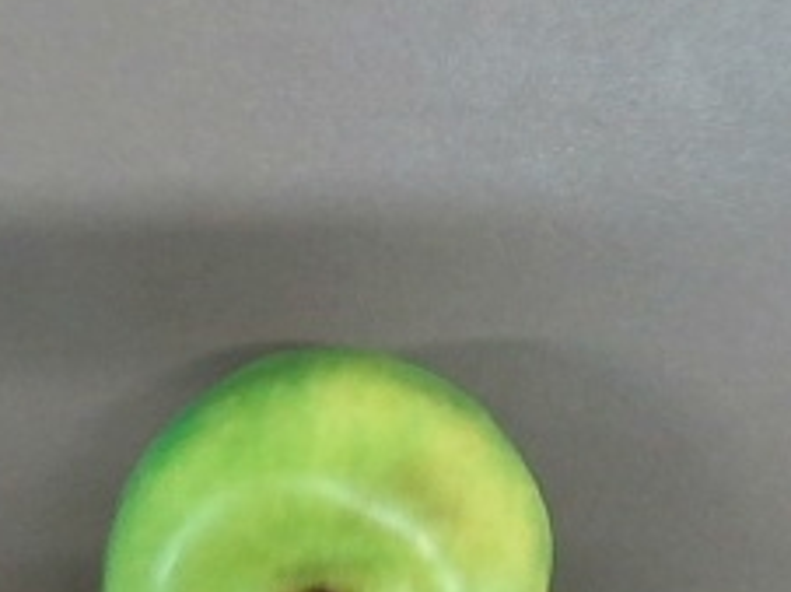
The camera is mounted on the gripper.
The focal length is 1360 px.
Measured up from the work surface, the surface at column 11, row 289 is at 0.0 inches.
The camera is 10.8 inches above the work surface.
